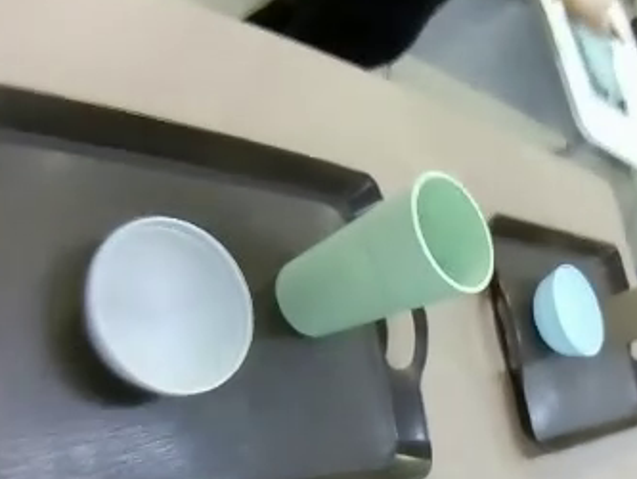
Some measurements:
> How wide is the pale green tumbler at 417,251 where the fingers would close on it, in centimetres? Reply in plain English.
The true width of the pale green tumbler at 417,251 is 7.8 cm.
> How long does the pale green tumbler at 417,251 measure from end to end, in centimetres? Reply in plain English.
The longest visible dimension of the pale green tumbler at 417,251 is 18.0 cm.
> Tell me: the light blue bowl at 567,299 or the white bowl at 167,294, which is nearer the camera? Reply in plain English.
Looking at the light blue bowl at 567,299 and the white bowl at 167,294, the camera sits closer to the white bowl.
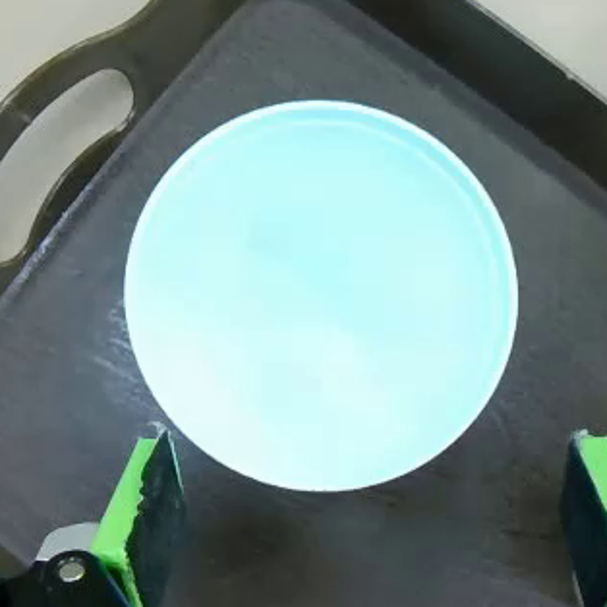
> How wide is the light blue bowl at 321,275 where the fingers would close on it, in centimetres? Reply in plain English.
The true width of the light blue bowl at 321,275 is 11.2 cm.
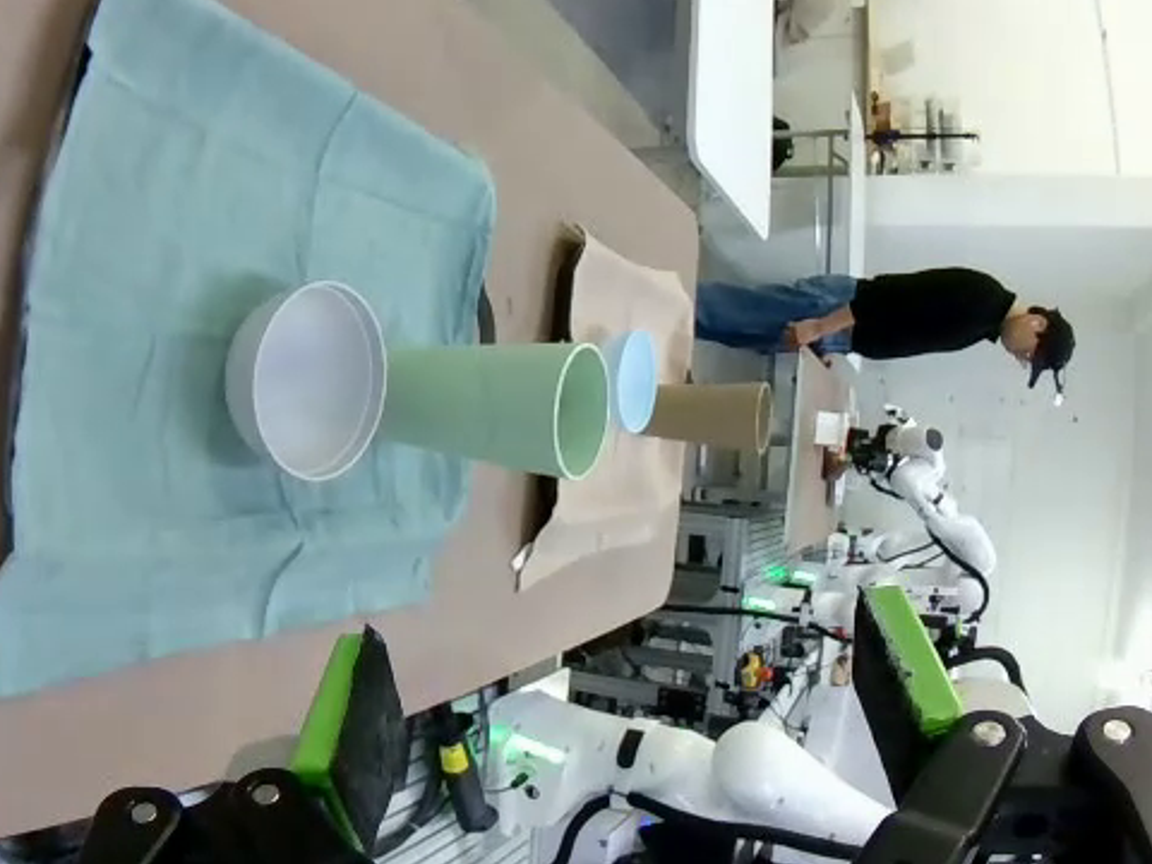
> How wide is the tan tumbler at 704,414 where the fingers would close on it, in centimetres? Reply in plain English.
The true width of the tan tumbler at 704,414 is 7.4 cm.
